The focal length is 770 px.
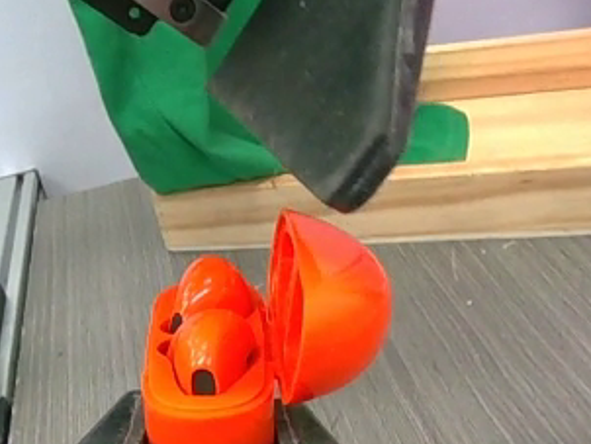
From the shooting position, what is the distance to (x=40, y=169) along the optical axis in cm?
75.3

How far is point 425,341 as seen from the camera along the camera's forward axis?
0.447 meters

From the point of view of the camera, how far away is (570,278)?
48.0cm

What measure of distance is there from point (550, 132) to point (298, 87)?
548 mm

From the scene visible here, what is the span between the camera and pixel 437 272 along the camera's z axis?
0.504 meters

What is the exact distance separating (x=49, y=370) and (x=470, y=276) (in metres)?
0.274

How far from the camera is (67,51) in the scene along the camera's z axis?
0.707 meters

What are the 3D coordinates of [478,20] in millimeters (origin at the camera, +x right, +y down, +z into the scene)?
(173, -190, 782)

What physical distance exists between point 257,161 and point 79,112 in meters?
0.280

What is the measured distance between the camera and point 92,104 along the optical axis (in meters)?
0.734

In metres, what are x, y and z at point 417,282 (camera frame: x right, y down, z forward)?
(0.077, 0.040, 0.498)

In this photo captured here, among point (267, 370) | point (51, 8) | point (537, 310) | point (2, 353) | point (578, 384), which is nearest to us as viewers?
point (267, 370)

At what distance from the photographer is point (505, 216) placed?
51.8cm

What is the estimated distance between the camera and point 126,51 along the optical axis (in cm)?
48.6

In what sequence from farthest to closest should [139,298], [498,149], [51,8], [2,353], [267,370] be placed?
[51,8] > [498,149] > [139,298] > [2,353] > [267,370]

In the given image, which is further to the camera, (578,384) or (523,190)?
(523,190)

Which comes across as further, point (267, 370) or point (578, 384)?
point (578, 384)

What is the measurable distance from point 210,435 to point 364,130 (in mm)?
48

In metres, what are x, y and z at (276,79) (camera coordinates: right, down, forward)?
(-0.004, -0.025, 0.138)

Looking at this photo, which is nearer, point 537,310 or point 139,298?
point 537,310

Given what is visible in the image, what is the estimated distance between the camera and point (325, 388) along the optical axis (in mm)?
114

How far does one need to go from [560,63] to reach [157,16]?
0.573 metres

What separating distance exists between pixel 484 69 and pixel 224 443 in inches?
24.88
